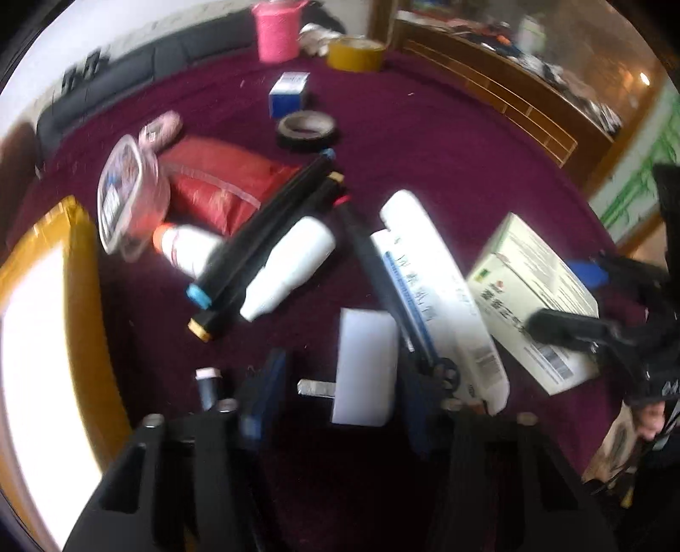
The straight-line distance between the long white carton seen at (441, 289) and the white sponge block seen at (366, 364) is two inches.
A straight line from pixel (297, 191) to the white bottle seen at (289, 267) would be two inches long.
The distance between the lens and the white bottle seen at (289, 267) is six inches.
The straight-line distance between pixel (318, 171) and pixel (131, 245) is six inches.
From where the picture was taken, the long white carton seen at (441, 289) is about five inches away.
